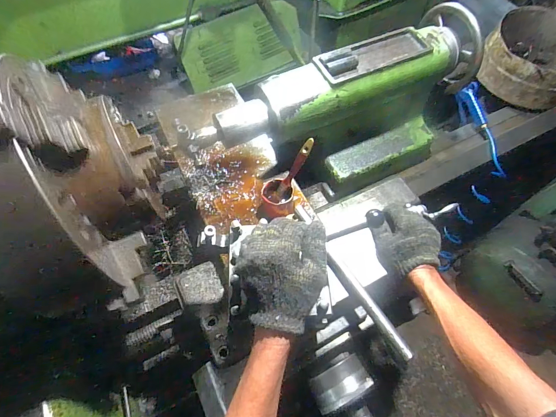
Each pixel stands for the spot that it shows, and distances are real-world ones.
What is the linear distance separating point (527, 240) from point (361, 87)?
3.051ft

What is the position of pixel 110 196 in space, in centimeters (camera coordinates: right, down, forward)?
(-25.1, -1.8, 50.2)

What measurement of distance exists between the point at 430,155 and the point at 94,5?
4.436 ft

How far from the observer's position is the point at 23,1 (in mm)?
1182

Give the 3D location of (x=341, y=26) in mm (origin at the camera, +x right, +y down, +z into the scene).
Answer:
(323, -922, 1611)

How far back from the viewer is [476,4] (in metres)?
1.833

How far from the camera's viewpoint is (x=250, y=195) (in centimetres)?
70.0

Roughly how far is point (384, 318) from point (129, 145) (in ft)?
1.664

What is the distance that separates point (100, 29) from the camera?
1.333 meters

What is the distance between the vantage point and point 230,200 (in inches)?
27.36

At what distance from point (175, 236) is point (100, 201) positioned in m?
0.307

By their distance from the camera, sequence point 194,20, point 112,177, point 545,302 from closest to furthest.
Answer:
point 112,177, point 545,302, point 194,20

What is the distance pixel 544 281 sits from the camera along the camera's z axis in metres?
1.032

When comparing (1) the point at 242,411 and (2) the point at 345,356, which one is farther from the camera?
(2) the point at 345,356

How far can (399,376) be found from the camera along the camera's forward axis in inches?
52.22

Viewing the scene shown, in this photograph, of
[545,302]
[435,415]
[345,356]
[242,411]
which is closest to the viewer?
[242,411]

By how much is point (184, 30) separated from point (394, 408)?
1776 millimetres

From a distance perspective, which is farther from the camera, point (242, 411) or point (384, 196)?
point (384, 196)

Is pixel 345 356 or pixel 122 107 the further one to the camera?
pixel 122 107

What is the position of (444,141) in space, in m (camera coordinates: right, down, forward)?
(0.479, -0.192, 0.898)

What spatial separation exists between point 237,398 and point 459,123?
0.911 metres

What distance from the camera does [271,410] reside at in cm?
35.3

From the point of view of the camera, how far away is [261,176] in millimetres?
731
